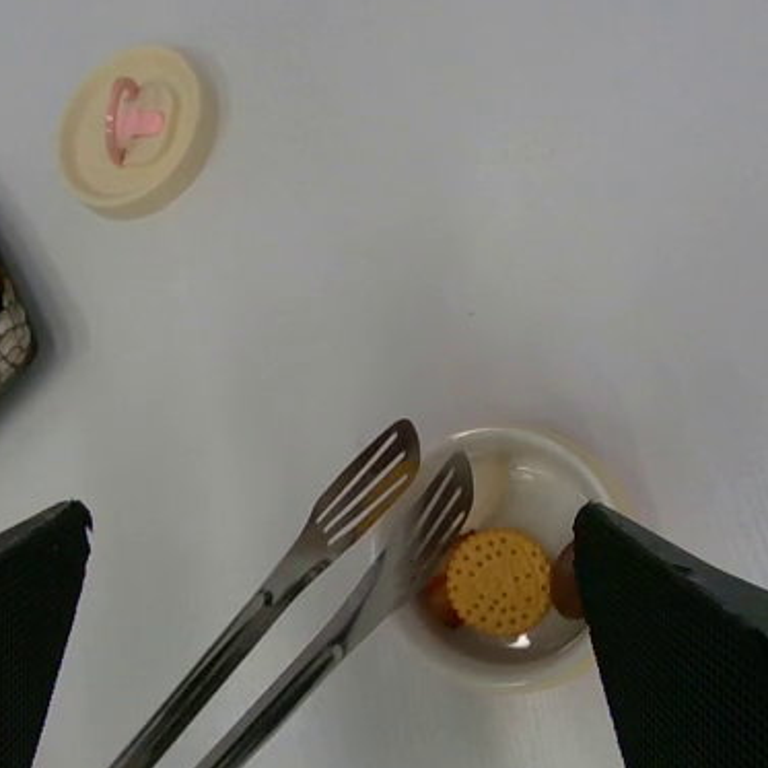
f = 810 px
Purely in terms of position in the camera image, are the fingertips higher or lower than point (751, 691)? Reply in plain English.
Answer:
The fingertips are higher in the camera image.
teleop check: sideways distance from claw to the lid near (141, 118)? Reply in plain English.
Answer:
The lateral offset of the lid near (141, 118) from the gripper fingertips is 4.9 inches to the left.
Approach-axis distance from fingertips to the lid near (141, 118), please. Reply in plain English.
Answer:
The along-axis distance from the fingertips to the lid near (141, 118) works out to 15.4 inches.
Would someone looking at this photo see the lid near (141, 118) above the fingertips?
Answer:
Yes.
